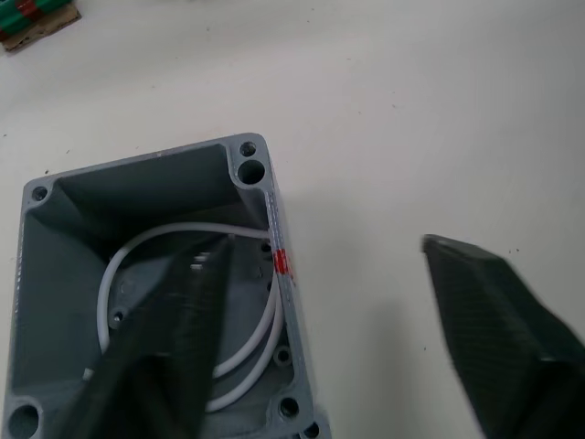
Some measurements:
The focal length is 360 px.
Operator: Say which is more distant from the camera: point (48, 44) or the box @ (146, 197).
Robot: Point (48, 44)
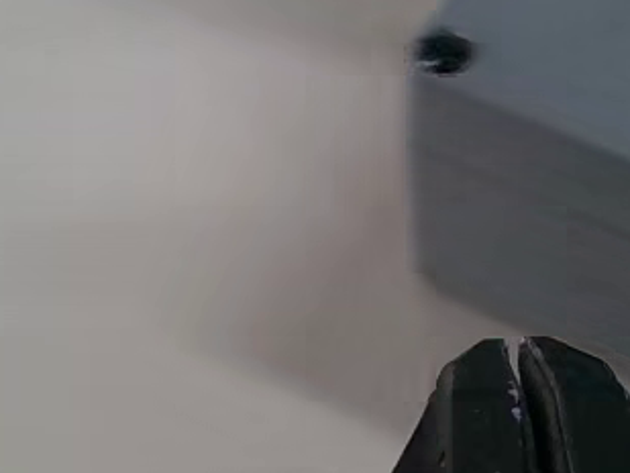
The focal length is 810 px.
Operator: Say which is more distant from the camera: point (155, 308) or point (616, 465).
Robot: Point (155, 308)
